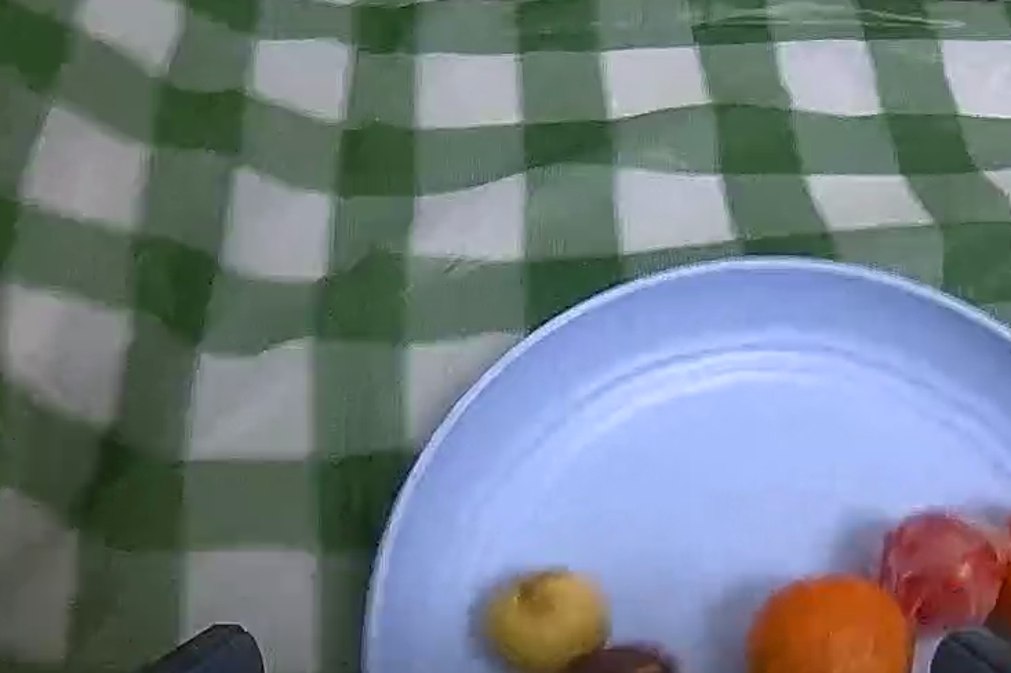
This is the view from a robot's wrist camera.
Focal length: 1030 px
A vertical line starts at the photo's centre and slides sideways. To reach a side edge without ever crossing the plate located at (774, 352), which way should it slide, right or left? left
Does dragging the plate located at (774, 352) rightward take it away from the middle of the image? yes
